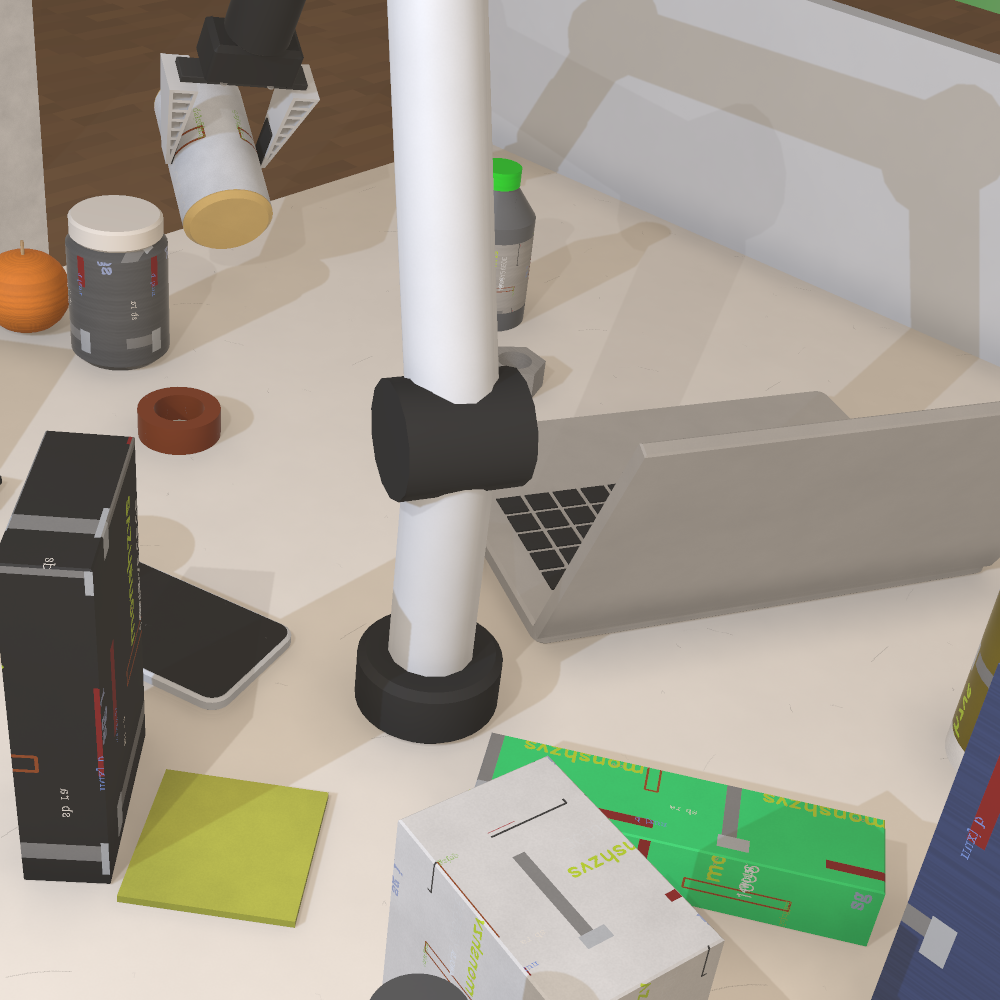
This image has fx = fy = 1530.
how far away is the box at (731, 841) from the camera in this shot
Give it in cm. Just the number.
69.9
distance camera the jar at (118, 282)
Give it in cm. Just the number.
100.7
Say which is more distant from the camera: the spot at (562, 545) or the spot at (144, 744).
spot at (562, 545)
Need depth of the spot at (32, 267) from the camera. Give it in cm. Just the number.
104.8
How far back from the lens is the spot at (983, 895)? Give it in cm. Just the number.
57.4
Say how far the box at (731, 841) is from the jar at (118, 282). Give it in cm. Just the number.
55.8
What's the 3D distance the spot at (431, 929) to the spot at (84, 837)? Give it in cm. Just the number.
21.4
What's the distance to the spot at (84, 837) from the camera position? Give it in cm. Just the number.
67.0
